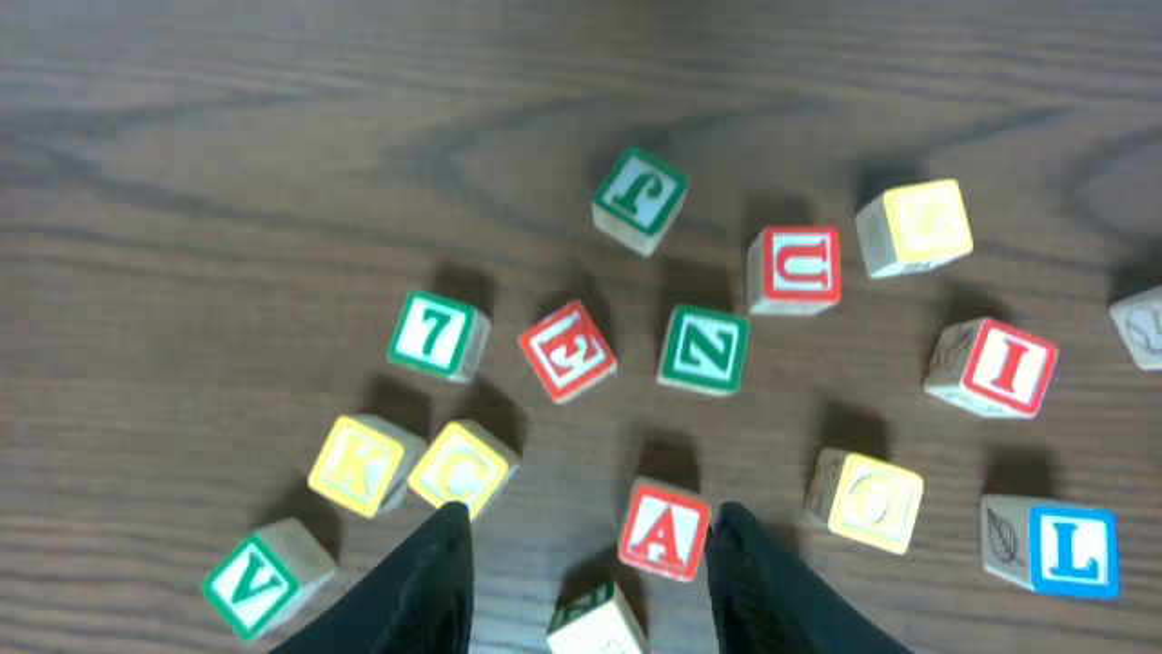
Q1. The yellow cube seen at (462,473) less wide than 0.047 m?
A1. yes

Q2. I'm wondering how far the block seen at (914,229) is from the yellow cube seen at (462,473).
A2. 0.201 m

